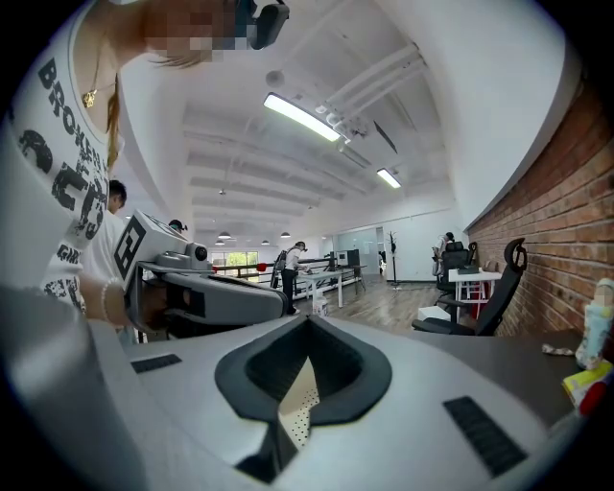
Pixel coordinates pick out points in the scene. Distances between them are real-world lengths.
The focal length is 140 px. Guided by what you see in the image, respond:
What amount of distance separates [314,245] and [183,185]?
5.02 meters

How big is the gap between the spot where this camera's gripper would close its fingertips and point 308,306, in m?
3.36

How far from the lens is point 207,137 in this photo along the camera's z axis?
2.05 m

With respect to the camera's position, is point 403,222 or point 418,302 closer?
point 418,302

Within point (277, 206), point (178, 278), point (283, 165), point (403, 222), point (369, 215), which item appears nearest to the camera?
point (178, 278)

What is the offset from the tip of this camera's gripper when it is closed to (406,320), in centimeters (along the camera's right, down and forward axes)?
(152.4, 114.7, 175.5)

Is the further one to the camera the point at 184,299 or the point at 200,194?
the point at 200,194

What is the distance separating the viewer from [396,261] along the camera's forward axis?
14.253ft

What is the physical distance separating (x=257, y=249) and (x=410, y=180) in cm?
616.1

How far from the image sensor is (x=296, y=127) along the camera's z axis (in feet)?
7.41

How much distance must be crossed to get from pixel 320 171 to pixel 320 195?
4.828ft

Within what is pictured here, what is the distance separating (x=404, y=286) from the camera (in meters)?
3.78

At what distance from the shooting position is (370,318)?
218.1 centimetres

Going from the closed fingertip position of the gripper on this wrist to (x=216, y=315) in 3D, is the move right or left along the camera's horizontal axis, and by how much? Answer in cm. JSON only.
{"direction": "left", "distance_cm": 6.1}

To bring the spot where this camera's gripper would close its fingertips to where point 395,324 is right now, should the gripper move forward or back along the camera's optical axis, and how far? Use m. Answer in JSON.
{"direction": "forward", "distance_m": 1.714}

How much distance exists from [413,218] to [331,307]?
3.67 metres

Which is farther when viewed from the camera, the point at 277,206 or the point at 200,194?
the point at 277,206

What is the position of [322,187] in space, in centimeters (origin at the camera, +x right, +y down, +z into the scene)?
(50.5, -212.9, 518.6)

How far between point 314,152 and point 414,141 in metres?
2.22

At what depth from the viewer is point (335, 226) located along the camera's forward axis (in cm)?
602.9

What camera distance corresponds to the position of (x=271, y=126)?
2.17 meters

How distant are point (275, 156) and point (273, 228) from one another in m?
3.43

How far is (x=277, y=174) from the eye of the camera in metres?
4.10

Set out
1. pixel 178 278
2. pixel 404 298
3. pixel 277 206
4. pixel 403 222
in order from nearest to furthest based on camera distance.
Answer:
pixel 178 278
pixel 404 298
pixel 403 222
pixel 277 206

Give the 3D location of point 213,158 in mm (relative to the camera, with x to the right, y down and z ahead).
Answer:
(-2446, -2187, 2976)

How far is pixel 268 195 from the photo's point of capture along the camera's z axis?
16.366 feet

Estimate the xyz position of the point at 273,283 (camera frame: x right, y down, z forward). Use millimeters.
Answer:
(-801, 886, 3158)
